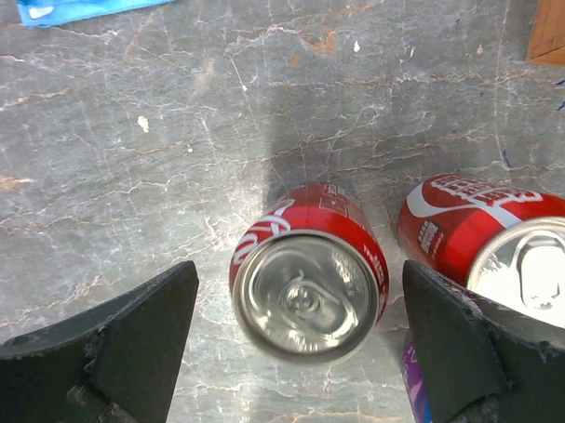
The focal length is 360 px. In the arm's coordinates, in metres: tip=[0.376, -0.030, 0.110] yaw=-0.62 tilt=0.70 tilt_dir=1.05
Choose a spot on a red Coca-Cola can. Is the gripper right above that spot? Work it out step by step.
Red Coca-Cola can: pixel (309, 274)
Where the gripper would land: (297, 269)
Gap right in the image ≈ 0.006 m
Gap up in the image ≈ 0.004 m
Image right, in the arm's axes = (cos(yaw), sin(yaw)) = (cos(-0.62), sin(-0.62)) = (0.814, -0.581)
Image up, in the arm's axes = (-sin(yaw), cos(yaw)) = (0.581, 0.814)
Move = gap right × image right + gap up × image up = 0.006 × (0.814, -0.581) + 0.004 × (0.581, 0.814) = (0.007, 0.000) m
New position = tip + move = (0.376, -0.030) + (0.007, 0.000) = (0.383, -0.030) m
Distance to move = √(0.007² + 0.000²) = 0.007 m
Lined up (within 0.02 m)? 0.007 < 0.02, so yes
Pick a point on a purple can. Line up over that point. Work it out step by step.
Purple can: pixel (419, 404)
Where the gripper would land: (297, 269)
Gap right in the image ≈ 0.064 m
Gap up in the image ≈ -0.093 m
Image right, in the arm's axes = (cos(yaw), sin(yaw)) = (cos(-0.62), sin(-0.62)) = (0.814, -0.581)
Image up, in the arm's axes = (-sin(yaw), cos(yaw)) = (0.581, 0.814)
Move = gap right × image right + gap up × image up = 0.064 × (0.814, -0.581) + (-0.093) × (0.581, 0.814) = (-0.002, -0.113) m
New position = tip + move = (0.376, -0.030) + (-0.002, -0.113) = (0.374, -0.143) m
Distance to move = √((-0.002)² + (-0.113)²) = 0.113 m
Already lined up (within 0.02 m)? 0.113 ≥ 0.02, so no
